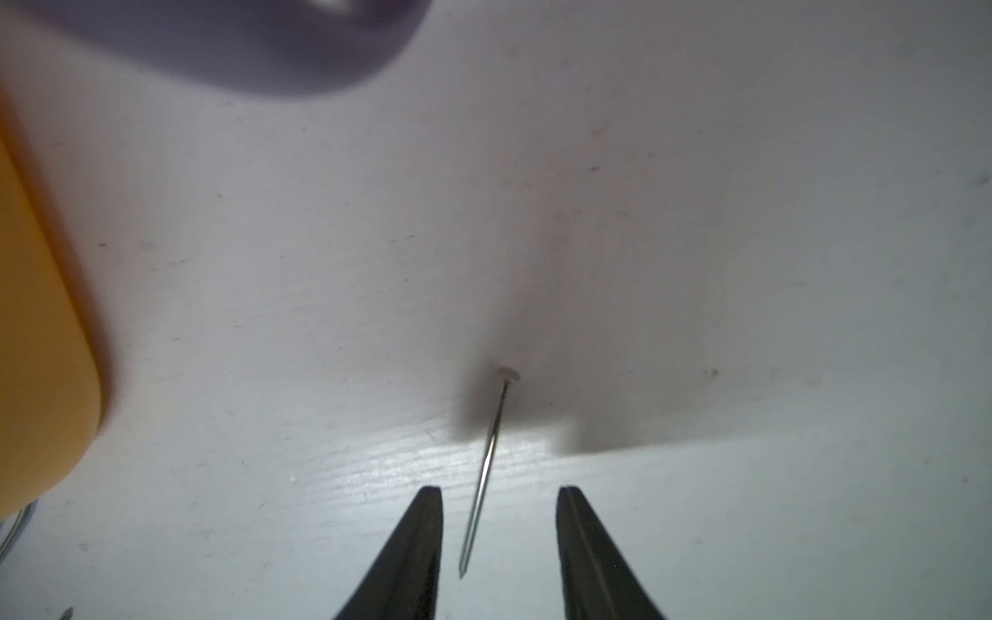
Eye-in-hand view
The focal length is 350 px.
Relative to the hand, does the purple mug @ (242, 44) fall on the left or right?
Left
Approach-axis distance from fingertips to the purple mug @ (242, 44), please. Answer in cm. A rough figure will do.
About 4 cm
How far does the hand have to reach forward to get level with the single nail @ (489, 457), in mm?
About 17 mm
